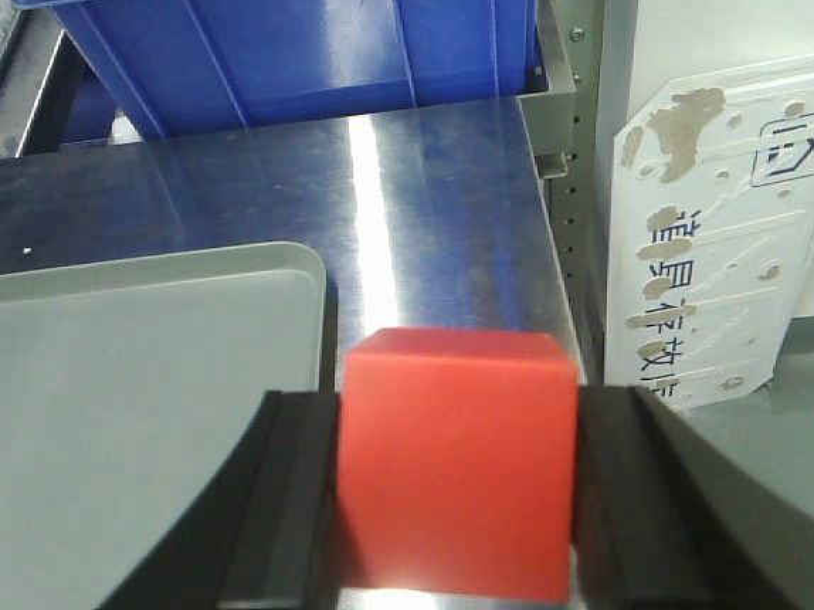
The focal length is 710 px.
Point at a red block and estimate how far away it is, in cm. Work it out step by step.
Location: (457, 475)
Opposite edges: (337, 457), (573, 468)
Span in the image = √((573 - 337)² + (468 - 457)²) = 236 px
Physical span ≈ 3.2 cm
Distance from the camera = focal length · physical span / span in the image = 710 · 3.2 / 236 = 9.6 cm
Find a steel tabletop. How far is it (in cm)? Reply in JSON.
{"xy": [427, 199], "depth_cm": 46.3}
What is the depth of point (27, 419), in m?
0.37
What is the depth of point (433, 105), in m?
0.54
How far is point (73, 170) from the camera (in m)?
0.52
